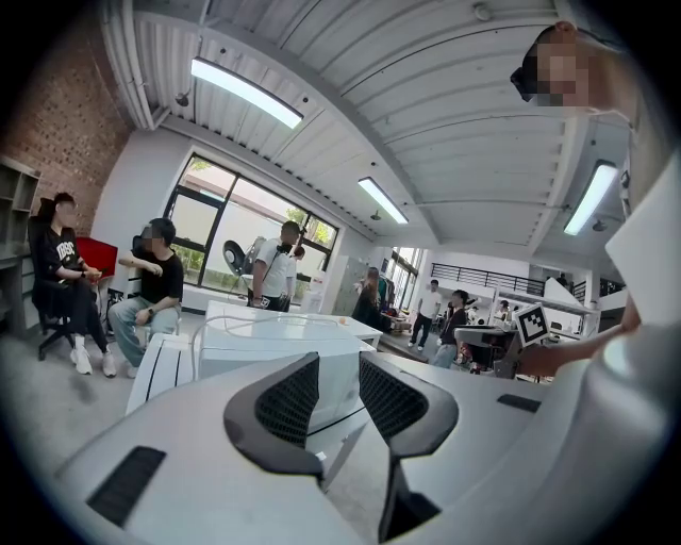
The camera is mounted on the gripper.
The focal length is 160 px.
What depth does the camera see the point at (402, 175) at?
Somewhere near 191.9 centimetres.
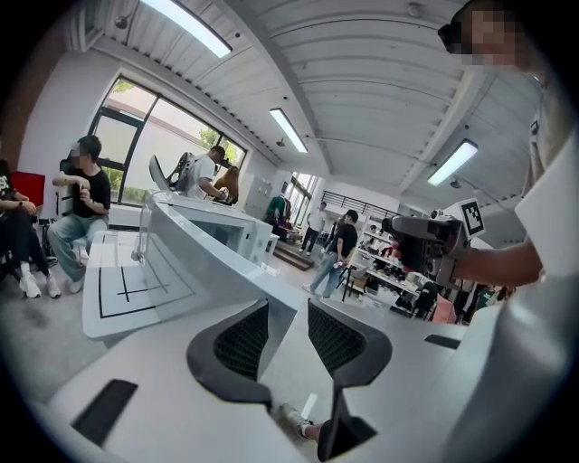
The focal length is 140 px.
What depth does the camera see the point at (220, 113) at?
Somewhere near 222.5 centimetres.
